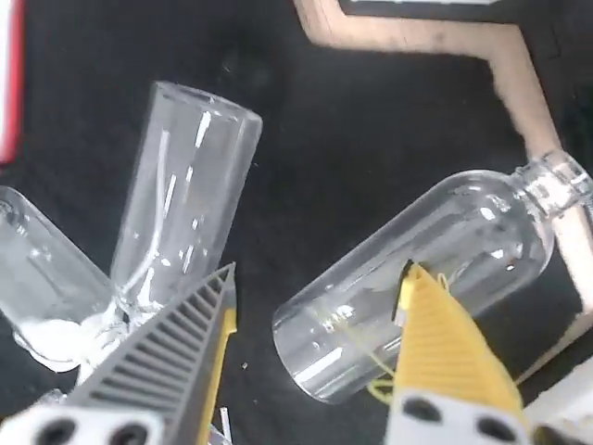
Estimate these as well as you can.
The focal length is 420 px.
how far between point (63,13) and point (169,60)
[centimetres]
11.6 centimetres
How long would a straight line from point (296,285) to point (252,338) be, in centimetres?
4.8 centimetres
Of point (252,338) and point (316,119), which is a longer way from the camera?
Point (252,338)
What distance separates point (493,39) from the camera, in centimetres?
16.0 centimetres
Now determine: point (63,13) or point (487,85), which is farther from the camera?
Point (63,13)
Tell me how far into the scene point (296,285) sits, measured from the camera. [centimetres]
22.2 centimetres
Guess how far point (169,60) is from the lens. [centimetres]
25.3 centimetres
Distance from point (316,119) to point (487,85), in centimetres?
7.8 centimetres
